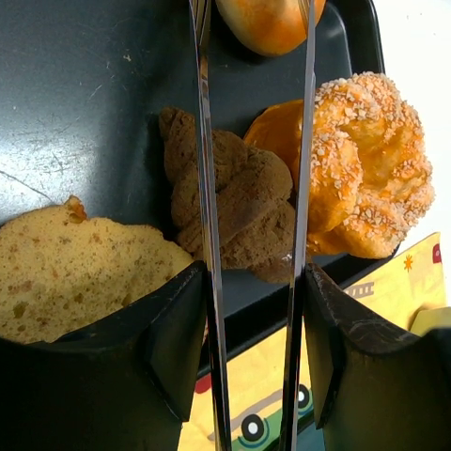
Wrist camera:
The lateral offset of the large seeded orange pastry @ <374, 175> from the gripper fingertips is 78 millimetres to the right.
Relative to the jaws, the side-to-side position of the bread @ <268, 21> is 4 millimetres to the right.
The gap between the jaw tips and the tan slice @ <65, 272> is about 82 millimetres.
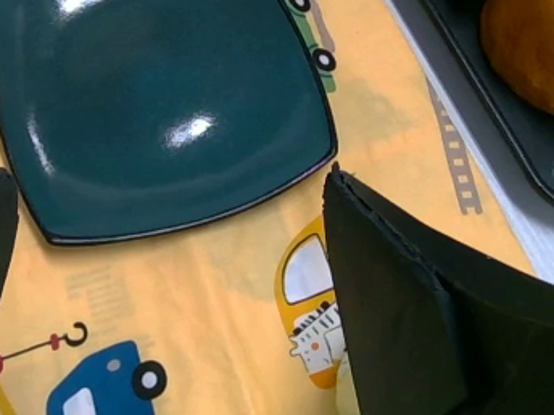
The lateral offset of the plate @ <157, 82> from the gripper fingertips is 18 millimetres to the left.
